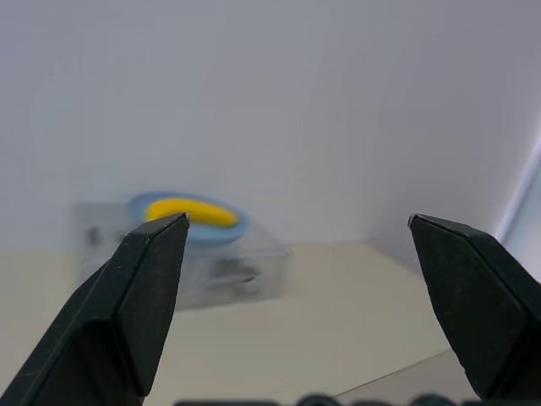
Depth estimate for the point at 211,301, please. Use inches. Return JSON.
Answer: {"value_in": 19.3}
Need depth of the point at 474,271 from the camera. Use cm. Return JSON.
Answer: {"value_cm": 7.4}
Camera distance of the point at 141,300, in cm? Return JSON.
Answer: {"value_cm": 6.9}
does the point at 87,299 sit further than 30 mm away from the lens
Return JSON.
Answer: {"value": true}
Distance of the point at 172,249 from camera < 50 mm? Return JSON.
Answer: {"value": false}
